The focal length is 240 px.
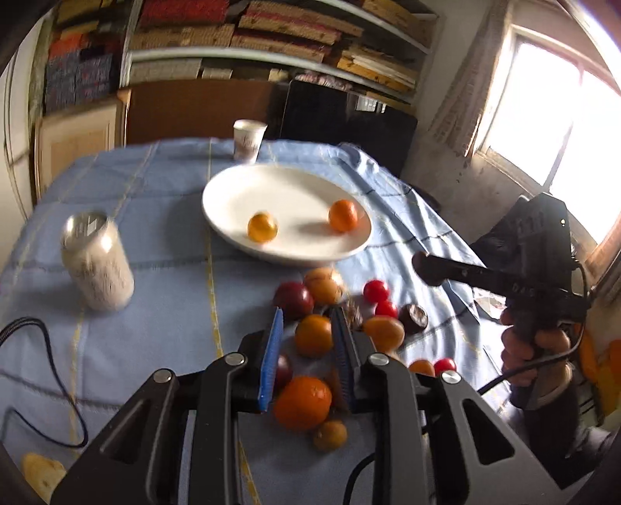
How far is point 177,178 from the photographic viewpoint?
0.39 meters

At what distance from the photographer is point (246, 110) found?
108.8 cm

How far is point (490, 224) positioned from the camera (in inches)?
45.09

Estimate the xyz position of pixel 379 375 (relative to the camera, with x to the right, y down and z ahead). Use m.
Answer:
(0.023, 0.038, 0.068)

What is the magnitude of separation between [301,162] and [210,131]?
836 millimetres

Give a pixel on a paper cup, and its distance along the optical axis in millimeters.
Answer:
(248, 145), 463 millimeters

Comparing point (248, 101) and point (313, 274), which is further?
point (248, 101)

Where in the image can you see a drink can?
(99, 266)

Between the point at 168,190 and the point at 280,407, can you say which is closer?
the point at 280,407

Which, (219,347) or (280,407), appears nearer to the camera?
(280,407)

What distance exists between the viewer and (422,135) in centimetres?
144.1

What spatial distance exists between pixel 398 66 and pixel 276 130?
98.2 cm

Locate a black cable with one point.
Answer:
[60, 380]

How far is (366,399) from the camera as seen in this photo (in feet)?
0.20

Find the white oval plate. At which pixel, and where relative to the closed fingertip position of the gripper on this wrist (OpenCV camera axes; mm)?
[233,194], offset (-117, -132, 228)

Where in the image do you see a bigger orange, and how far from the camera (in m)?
(302, 402), 0.144 m

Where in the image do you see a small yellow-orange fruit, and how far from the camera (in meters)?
(262,226), 0.281 meters

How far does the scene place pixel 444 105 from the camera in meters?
1.19

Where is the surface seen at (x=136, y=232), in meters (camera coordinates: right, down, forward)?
(-0.234, -0.033, 0.266)

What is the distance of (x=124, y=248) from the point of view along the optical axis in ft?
0.79

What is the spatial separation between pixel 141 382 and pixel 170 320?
71 mm

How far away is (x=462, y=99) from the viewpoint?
103.7cm

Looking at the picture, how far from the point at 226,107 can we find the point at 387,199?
1029mm
